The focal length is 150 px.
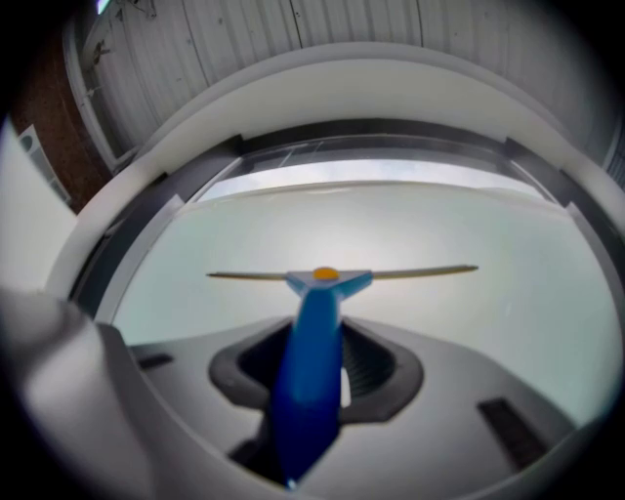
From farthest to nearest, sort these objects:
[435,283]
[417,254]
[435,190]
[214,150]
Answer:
[214,150]
[435,190]
[417,254]
[435,283]

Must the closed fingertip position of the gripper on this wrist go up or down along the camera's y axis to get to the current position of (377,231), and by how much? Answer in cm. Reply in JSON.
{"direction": "up", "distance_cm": 7.4}

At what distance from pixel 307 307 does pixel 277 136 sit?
0.883 meters

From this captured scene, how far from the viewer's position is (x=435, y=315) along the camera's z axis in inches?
4.72

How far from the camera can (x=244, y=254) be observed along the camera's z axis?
8.70 inches

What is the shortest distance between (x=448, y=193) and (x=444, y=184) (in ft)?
0.132

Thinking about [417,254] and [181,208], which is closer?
[417,254]

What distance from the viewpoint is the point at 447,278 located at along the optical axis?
139mm

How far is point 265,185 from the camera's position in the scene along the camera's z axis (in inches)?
18.72

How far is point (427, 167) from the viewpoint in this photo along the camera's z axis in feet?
1.692

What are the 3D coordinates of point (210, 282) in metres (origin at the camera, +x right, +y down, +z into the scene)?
(-0.165, 0.057, 0.197)

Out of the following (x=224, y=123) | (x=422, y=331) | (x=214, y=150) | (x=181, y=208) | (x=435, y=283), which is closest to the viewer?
(x=422, y=331)

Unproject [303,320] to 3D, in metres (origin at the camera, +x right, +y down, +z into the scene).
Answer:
(-0.008, 0.045, 0.084)

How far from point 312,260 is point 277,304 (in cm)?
7.0

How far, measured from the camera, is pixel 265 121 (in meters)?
0.627

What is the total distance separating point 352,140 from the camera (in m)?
0.602

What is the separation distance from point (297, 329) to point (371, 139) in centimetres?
80.1

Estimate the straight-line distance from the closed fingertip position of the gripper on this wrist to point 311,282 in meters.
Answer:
0.026

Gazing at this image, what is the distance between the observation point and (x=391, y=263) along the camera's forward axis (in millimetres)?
169

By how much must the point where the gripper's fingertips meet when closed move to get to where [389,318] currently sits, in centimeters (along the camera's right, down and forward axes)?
(8.2, 2.0, 2.4)

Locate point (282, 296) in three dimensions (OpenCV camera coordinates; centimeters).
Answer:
(-3.9, 5.9, 16.7)

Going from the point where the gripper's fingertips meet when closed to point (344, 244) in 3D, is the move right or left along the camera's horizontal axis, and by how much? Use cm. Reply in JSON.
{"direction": "right", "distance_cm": 4.6}

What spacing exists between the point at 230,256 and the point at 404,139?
0.837m

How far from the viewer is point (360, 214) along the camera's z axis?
9.08 inches

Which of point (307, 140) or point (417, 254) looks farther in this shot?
point (307, 140)

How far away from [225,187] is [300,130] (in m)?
0.481

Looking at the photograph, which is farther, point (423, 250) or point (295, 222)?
point (295, 222)
